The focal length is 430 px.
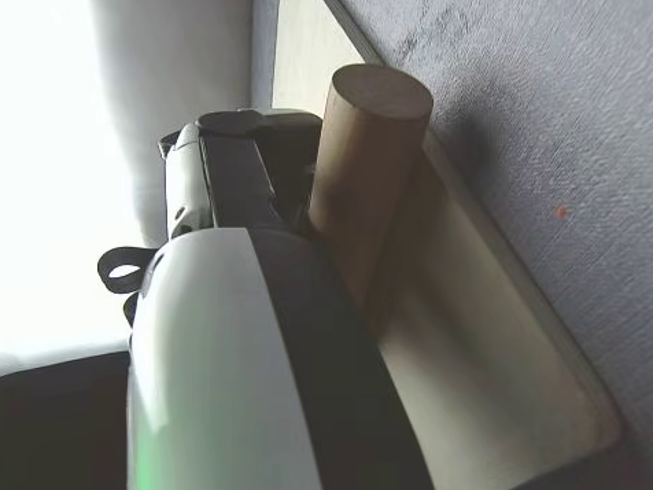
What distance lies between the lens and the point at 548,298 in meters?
0.10

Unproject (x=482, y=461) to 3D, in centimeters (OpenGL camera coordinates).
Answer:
(4.8, -6.7, -12.5)

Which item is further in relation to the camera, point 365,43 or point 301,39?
point 301,39

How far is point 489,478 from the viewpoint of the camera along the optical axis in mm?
123

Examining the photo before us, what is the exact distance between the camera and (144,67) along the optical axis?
349 millimetres

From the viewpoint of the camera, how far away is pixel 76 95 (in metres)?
0.35

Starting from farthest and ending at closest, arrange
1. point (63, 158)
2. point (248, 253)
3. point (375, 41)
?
point (63, 158) > point (375, 41) > point (248, 253)

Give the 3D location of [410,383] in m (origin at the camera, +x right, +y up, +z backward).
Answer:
(0.032, -0.053, -0.159)

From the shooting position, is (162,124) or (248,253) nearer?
(248,253)

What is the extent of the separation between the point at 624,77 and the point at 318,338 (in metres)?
0.07

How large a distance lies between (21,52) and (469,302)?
35.6cm

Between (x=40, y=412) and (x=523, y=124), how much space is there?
55.9 centimetres

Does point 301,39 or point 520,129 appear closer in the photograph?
point 520,129

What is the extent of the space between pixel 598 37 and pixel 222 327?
85mm

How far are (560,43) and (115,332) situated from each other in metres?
0.56

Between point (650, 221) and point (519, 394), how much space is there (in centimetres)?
5.3

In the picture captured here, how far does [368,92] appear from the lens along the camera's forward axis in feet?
0.34

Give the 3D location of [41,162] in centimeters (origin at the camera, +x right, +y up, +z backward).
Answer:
(-24.0, 6.9, -36.9)

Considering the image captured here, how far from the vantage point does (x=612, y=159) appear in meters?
0.08

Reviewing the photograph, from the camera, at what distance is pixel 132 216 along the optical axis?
0.43 m

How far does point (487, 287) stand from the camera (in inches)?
4.47

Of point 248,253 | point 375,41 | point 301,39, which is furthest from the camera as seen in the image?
point 301,39

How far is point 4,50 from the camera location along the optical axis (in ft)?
1.02
